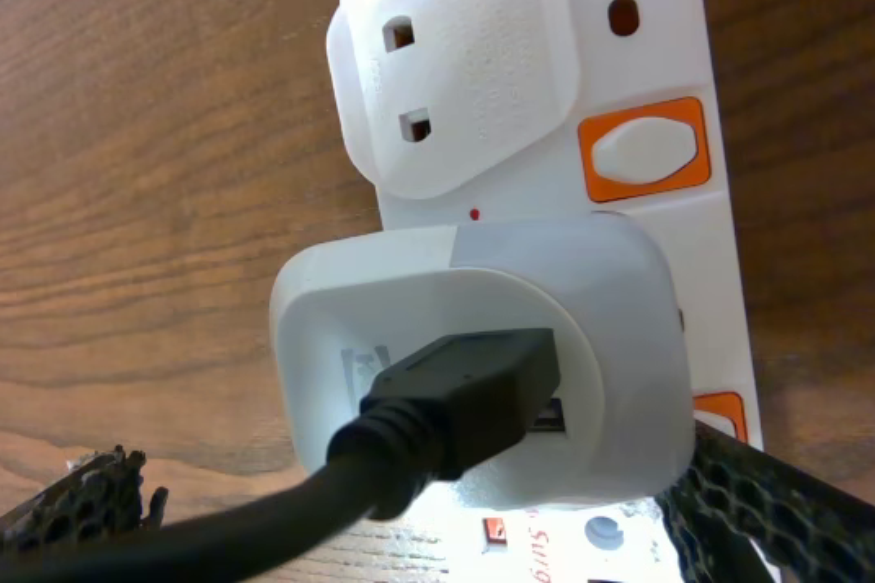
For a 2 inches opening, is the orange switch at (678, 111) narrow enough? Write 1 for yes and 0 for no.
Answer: 1
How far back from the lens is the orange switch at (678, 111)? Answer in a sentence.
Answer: In camera coordinates, the orange switch at (678, 111) has a depth of 3.6 inches.
